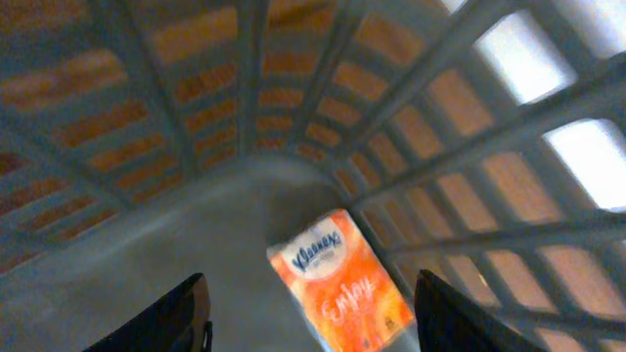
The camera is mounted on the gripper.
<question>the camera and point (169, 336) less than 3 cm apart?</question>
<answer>No</answer>
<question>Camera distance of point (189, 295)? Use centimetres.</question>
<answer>8.0 cm</answer>
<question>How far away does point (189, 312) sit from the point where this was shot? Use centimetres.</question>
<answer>8.0 cm</answer>
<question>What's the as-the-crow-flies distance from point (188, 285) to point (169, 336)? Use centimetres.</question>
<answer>1.4 cm</answer>
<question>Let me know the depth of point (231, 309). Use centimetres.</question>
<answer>18.9 cm</answer>
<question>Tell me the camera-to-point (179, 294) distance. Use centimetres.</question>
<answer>7.7 cm</answer>
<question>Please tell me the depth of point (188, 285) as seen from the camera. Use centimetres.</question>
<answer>8.2 cm</answer>
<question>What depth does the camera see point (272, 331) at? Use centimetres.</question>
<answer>18.9 cm</answer>
